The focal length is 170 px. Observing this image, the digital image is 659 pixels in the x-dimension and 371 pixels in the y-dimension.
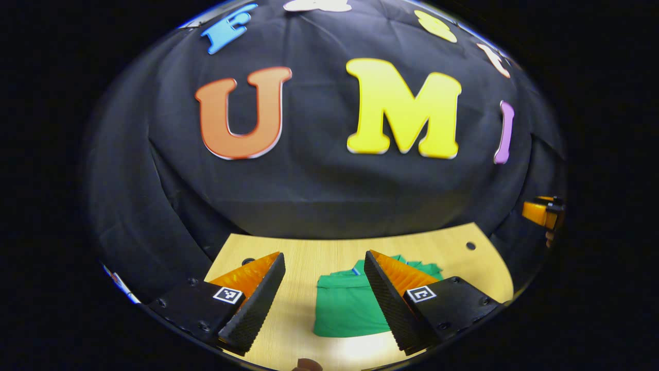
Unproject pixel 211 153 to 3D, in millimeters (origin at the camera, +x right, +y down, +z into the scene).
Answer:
(-302, -107, 337)

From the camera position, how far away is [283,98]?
0.282m

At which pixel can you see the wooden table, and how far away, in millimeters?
(329, 247), 478 millimeters

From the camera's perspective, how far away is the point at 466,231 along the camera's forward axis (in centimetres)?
45.4

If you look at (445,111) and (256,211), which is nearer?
(445,111)

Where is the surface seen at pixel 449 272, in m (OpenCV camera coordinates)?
(0.379, 0.292, 0.348)

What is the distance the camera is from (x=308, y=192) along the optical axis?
1.312ft

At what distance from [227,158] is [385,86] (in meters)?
0.404

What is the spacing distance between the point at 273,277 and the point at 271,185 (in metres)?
0.320

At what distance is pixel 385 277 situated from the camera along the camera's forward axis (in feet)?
0.289

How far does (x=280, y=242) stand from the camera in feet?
1.621

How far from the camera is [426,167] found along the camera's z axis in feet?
1.156

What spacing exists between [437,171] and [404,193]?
0.373 feet

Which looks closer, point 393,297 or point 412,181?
point 393,297

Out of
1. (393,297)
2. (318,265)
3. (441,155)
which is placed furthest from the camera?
(318,265)

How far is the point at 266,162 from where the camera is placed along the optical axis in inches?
13.96

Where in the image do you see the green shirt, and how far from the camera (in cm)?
[347,306], 30.7 cm

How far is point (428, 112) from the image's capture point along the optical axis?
28.1 cm

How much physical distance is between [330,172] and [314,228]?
0.204 meters
